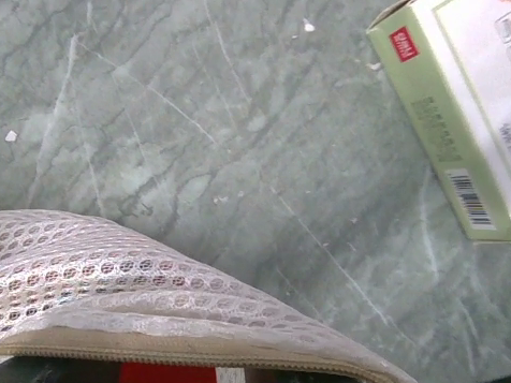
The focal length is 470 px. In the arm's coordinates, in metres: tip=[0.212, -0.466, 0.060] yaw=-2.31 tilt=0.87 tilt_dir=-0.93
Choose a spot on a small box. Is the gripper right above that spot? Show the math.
Small box: at (469, 57)
Where the gripper would land: (182, 310)
Error right in the picture ≈ 0.116 m
Error up in the picture ≈ 0.097 m
Picture right, in the arm's axes = (cos(yaw), sin(yaw)) = (cos(-2.31), sin(-2.31)) = (-0.674, -0.739)
Picture up, in the arm's axes = (-sin(yaw), cos(yaw)) = (0.739, -0.674)
Move = error right × picture right + error up × picture up = 0.116 × (-0.674, -0.739) + 0.097 × (0.739, -0.674) = (-0.007, -0.151) m
Goal = tip + move = (0.212, -0.466) + (-0.007, -0.151) = (0.205, -0.617) m
Length of the move = √((-0.007)² + (-0.151)²) = 0.151 m
Lined up (within 0.02 m)? 0.151 ≥ 0.02, so no
